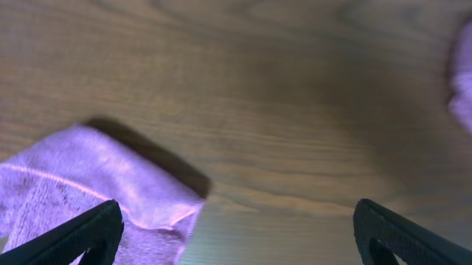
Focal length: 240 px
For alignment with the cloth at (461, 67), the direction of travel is right.
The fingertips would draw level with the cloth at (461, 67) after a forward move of 23.2 centimetres.
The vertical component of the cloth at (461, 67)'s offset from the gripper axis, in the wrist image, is 2.1 centimetres up.
